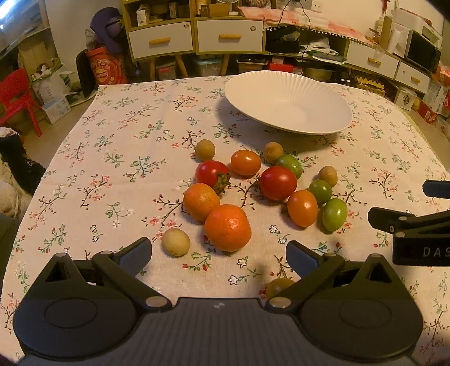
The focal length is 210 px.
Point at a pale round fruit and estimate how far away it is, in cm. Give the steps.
Position in the image: (175, 240)
Opposite edges: (165, 231), (186, 253)
Size in pixels = sqrt((186 - 165)**2 + (253 - 231)**2) = 30 px
Physical size ~ 2.8 cm
Distance = focal length * physical size / size in pixels = 210 * 2.8 / 30 = 19.6 cm
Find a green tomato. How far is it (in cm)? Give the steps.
Position in the image: (288, 162)
Opposite edges: (279, 157), (302, 172)
Size in pixels = sqrt((302 - 279)**2 + (172 - 157)**2) = 27 px
Physical size ~ 3.1 cm
Distance = focal length * physical size / size in pixels = 210 * 3.1 / 27 = 24.1 cm
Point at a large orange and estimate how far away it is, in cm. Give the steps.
Position in the image: (227, 226)
Opposite edges: (216, 207), (240, 248)
Size in pixels = sqrt((240 - 216)**2 + (248 - 207)**2) = 48 px
Physical size ~ 4.1 cm
Distance = focal length * physical size / size in pixels = 210 * 4.1 / 48 = 17.9 cm
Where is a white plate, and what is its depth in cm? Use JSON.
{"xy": [283, 100], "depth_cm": 34.0}
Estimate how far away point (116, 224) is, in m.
0.21
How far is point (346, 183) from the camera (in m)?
0.23
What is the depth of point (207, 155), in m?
0.26
